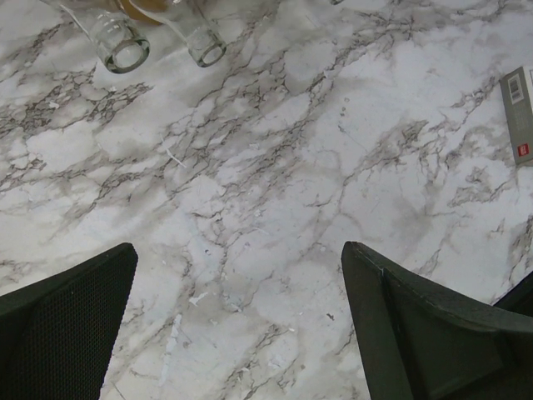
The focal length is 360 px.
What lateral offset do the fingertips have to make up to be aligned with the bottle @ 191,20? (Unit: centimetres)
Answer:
left by 4.4
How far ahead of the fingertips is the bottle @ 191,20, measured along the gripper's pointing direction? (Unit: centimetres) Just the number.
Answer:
22.7
